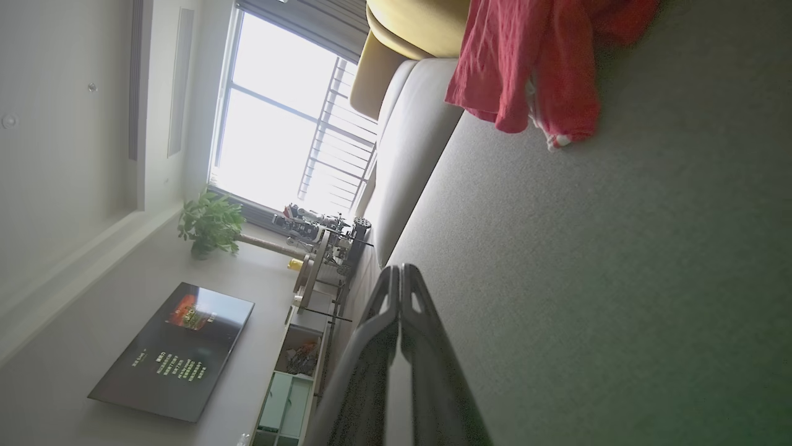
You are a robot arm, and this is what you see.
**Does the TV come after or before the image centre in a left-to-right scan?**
before

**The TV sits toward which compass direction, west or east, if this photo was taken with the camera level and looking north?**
west

